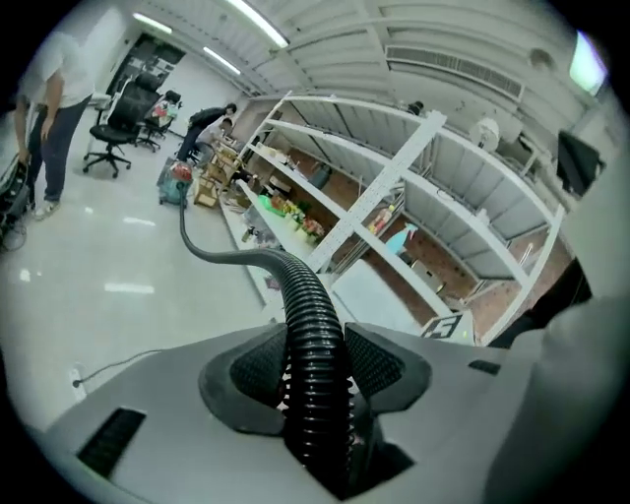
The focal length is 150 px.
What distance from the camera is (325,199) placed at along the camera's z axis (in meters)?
0.982

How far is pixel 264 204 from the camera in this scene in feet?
4.648

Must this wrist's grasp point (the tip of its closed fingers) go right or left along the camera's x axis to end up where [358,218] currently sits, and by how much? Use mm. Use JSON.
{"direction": "right", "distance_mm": 245}

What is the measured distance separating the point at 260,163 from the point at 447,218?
3099mm

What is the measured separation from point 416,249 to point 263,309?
4.712 ft

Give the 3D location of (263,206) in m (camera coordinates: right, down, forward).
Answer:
(-0.529, -0.449, 1.408)

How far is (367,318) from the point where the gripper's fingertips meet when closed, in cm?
80.6

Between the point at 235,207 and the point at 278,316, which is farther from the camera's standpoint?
the point at 235,207

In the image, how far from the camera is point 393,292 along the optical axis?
30.55 inches

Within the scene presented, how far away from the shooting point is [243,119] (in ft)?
12.146

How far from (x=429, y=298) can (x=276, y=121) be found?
2.336 metres

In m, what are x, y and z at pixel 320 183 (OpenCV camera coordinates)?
(0.034, -0.581, 1.214)

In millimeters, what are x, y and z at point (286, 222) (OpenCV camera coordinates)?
(-299, -288, 1484)

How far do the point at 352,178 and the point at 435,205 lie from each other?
104.1 centimetres

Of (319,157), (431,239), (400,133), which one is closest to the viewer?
(400,133)

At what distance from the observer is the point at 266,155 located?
1.451 meters

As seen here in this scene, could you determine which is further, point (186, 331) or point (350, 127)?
point (350, 127)

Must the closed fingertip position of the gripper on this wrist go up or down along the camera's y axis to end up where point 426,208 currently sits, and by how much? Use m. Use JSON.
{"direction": "up", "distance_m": 0.350}

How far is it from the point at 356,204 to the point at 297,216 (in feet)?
2.232

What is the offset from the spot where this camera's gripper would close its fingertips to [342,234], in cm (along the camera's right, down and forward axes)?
(14.9, -15.4, 79.3)

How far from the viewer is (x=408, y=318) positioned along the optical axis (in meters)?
0.687

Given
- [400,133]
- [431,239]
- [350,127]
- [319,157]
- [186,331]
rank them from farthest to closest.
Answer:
[319,157] → [350,127] → [431,239] → [400,133] → [186,331]

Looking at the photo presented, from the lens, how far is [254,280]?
1.256 metres

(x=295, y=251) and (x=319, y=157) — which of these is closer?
(x=295, y=251)

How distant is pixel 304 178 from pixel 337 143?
0.408 meters

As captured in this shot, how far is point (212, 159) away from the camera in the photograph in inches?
97.45

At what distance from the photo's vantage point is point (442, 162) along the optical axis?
2.814ft
